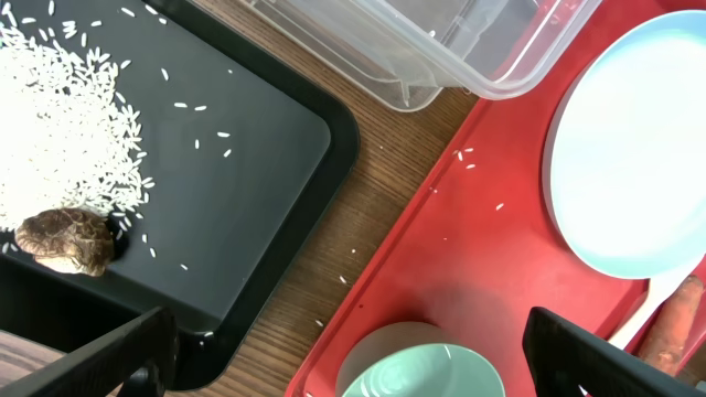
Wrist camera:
Let me check the distance from the spot at pixel [676, 205] to the spot at pixel [158, 184]. [centimetres] Leave out the unit. 38.0
camera to the spot at pixel [386, 202] distance pls
[centimetres] Leave out the unit. 24.2
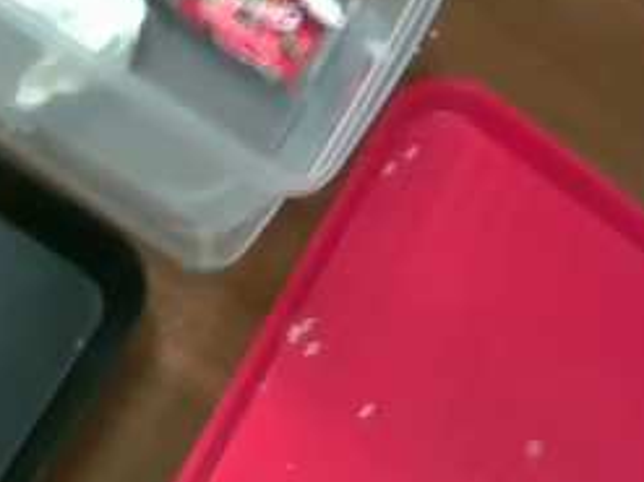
Let me check the distance from the spot at pixel [616, 209] to the spot at pixel [381, 201]. [centimetres] Leave out the unit. 14.3
camera to the spot at pixel [212, 358] distance pls
[centimetres] Leave out the unit. 37.6
